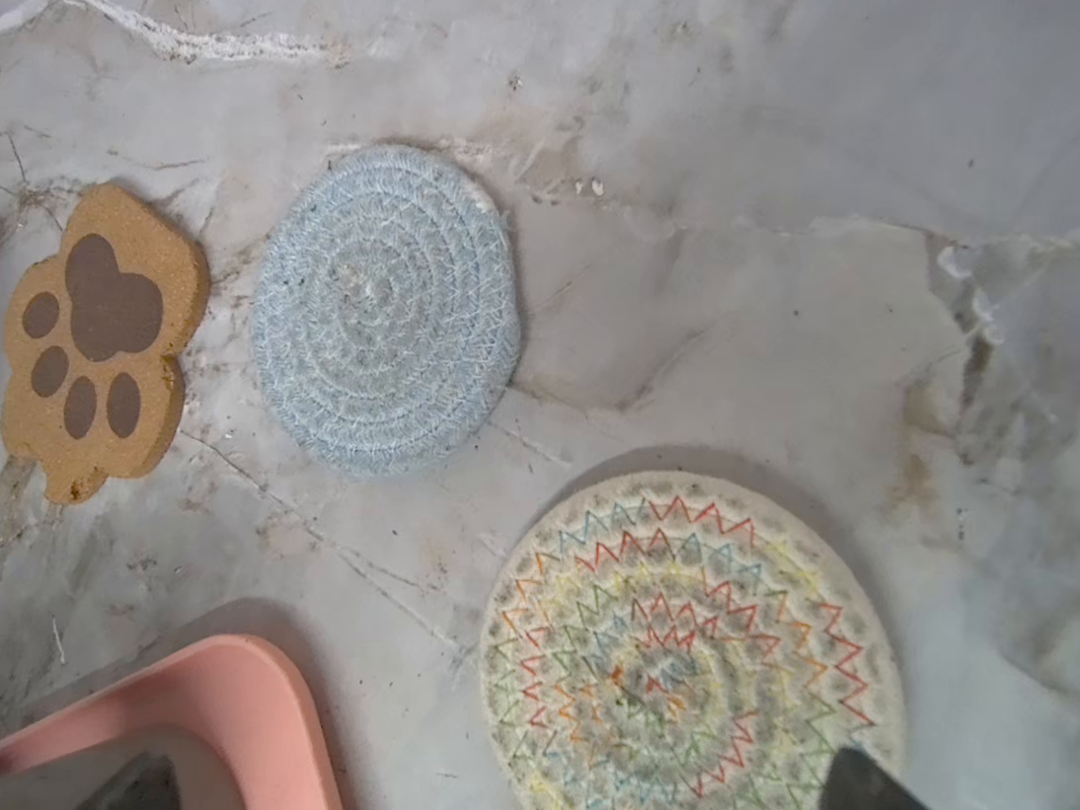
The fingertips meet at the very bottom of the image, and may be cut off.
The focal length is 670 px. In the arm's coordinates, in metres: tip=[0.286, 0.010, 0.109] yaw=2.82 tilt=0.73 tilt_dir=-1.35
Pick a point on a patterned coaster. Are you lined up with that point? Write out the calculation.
Patterned coaster: at (687, 657)
Spot straight below the gripper: (647, 663)
Offset right in the image ≈ 0.010 m
Offset up in the image ≈ 0.001 m
Image right, in the arm's axes = (cos(yaw), sin(yaw)) = (cos(2.82), sin(2.82)) = (-0.949, 0.316)
Image up, in the arm's axes = (-sin(yaw), cos(yaw)) = (-0.316, -0.949)
Move = offset right × image right + offset up × image up = 0.010 × (-0.949, 0.316) + 0.001 × (-0.316, -0.949) = (-0.010, 0.002) m
Goal = tip + move = (0.286, 0.010) + (-0.010, 0.002) = (0.276, 0.012) m
Length of the move = √((-0.010)² + 0.002²) = 0.010 m
Lined up (within 0.02 m)? 0.010 < 0.02, so yes
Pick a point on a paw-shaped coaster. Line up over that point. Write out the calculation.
Paw-shaped coaster: at (109, 304)
Spot straight below the gripper: (647, 663)
Offset right in the image ≈ -0.218 m
Offset up in the image ≈ 0.116 m
Image right, in the arm's axes = (cos(yaw), sin(yaw)) = (cos(2.82), sin(2.82)) = (-0.949, 0.316)
Image up, in the arm's axes = (-sin(yaw), cos(yaw)) = (-0.316, -0.949)
Move = offset right × image right + offset up × image up = -0.218 × (-0.949, 0.316) + 0.116 × (-0.316, -0.949) = (0.170, -0.179) m
Goal = tip + move = (0.286, 0.010) + (0.170, -0.179) = (0.456, -0.169) m
Length of the move = √(0.170² + (-0.179)²) = 0.247 m
Already lined up (within 0.02 m)? 0.247 ≥ 0.02, so no
